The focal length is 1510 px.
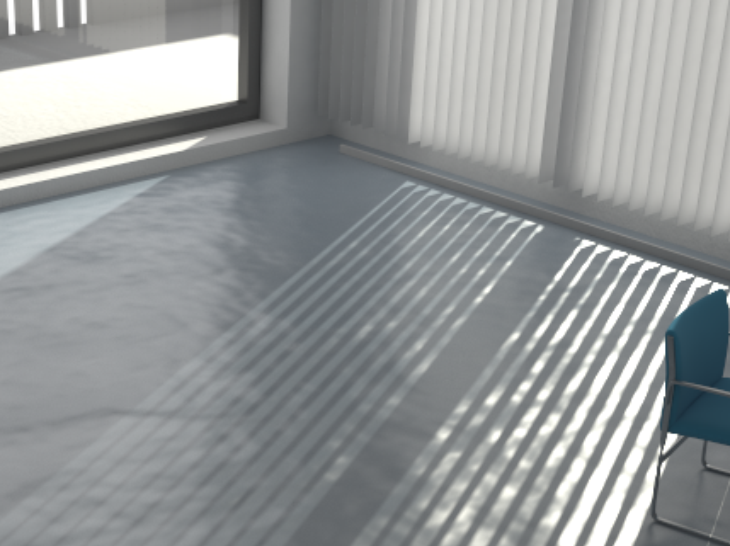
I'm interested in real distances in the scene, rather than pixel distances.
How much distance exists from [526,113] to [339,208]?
114 cm

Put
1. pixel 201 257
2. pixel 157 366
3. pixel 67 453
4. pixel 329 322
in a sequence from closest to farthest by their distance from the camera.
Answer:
1. pixel 67 453
2. pixel 157 366
3. pixel 329 322
4. pixel 201 257

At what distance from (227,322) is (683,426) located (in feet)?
7.83

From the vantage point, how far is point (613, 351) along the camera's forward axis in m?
6.79

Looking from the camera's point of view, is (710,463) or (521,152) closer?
(710,463)

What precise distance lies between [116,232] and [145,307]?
1.08 metres

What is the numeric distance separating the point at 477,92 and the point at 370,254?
4.58ft

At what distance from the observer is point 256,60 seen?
966cm

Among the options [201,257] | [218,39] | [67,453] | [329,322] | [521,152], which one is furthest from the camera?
[218,39]

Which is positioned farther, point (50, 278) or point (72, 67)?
point (72, 67)

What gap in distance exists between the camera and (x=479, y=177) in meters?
9.08

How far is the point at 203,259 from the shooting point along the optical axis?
7.67m

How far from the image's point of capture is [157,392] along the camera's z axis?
20.2ft

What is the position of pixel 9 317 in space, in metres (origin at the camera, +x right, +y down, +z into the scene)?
(-1.63, 0.20, 6.84)

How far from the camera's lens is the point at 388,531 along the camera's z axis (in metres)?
5.21

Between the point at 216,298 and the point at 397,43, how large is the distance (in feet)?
8.62

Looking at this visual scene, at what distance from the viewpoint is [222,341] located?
22.0ft

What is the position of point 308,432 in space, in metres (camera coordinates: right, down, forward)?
(-0.22, 0.62, 5.89)

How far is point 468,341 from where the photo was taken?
683 centimetres

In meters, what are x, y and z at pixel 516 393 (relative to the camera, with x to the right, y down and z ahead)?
(0.62, 0.50, 6.33)

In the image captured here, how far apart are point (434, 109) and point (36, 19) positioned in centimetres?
238

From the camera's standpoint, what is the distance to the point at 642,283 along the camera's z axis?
7606mm

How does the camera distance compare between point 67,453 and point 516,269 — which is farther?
point 516,269
